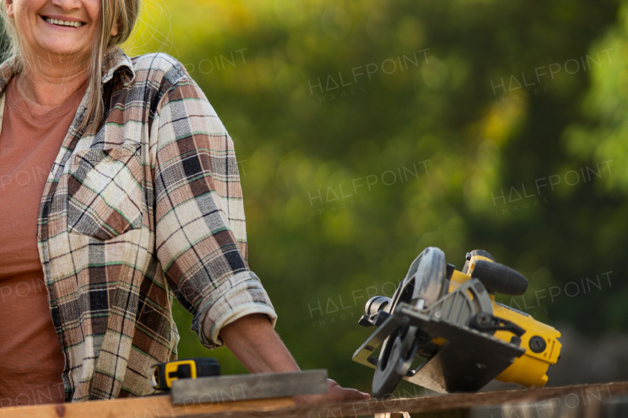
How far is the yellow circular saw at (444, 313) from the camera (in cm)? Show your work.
Endpoints: (353, 353), (559, 353)
Real span ~ 26.7 cm
Apparent span = 559 - 353 = 206 px
Focal length ~ 4190 px
Distance = focal length * real span / apparent span = 4190 * 26.7 / 206 = 543.1 cm
